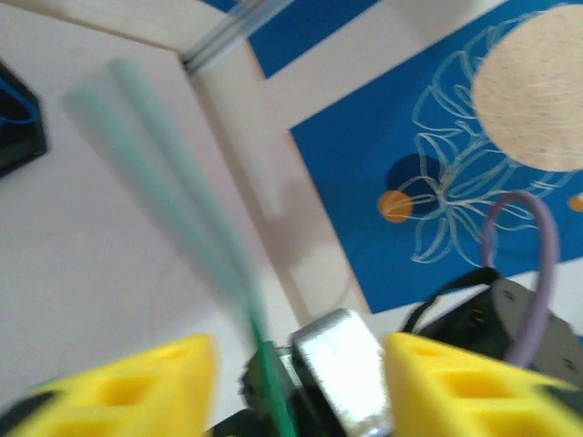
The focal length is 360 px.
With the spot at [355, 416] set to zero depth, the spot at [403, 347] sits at -0.035 m.
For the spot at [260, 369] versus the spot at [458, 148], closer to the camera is the spot at [260, 369].
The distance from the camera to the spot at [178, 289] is 0.519 m.
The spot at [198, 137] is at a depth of 0.689 m.
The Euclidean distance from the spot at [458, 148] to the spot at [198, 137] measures 0.474 m.
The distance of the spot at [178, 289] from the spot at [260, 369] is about 0.381 m.
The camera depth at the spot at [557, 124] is 0.547 m.
